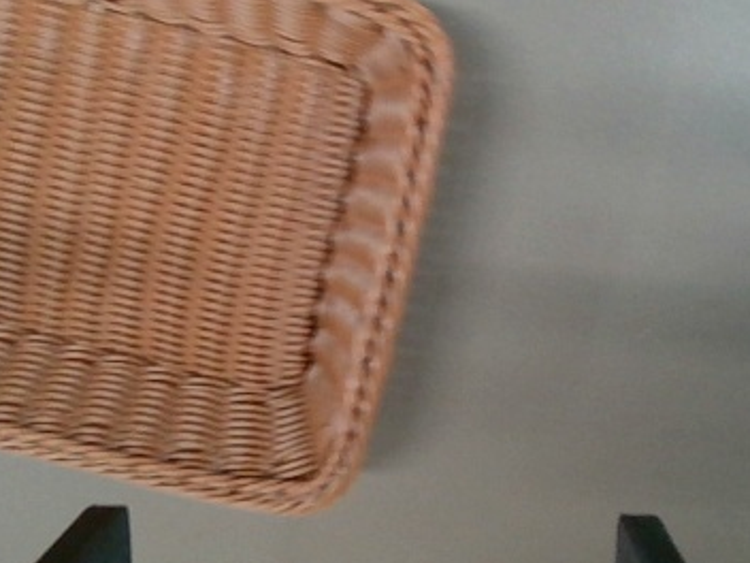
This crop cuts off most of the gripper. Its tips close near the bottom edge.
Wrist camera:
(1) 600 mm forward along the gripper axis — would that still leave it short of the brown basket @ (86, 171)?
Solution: no
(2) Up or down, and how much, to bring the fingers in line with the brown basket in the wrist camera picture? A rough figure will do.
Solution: 77 mm up
